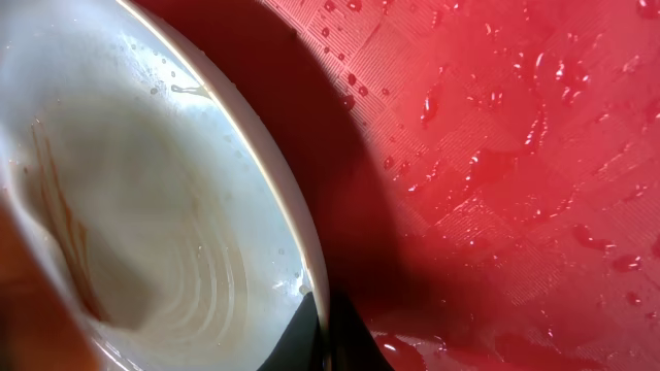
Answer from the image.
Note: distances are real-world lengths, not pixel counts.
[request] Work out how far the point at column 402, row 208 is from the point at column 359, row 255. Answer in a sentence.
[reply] The point at column 402, row 208 and the point at column 359, row 255 are 19 millimeters apart.
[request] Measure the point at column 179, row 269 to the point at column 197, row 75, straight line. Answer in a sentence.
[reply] The actual distance between the point at column 179, row 269 and the point at column 197, row 75 is close to 72 millimeters.
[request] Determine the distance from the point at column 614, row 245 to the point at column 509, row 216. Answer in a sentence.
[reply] The Euclidean distance from the point at column 614, row 245 to the point at column 509, row 216 measures 18 millimeters.
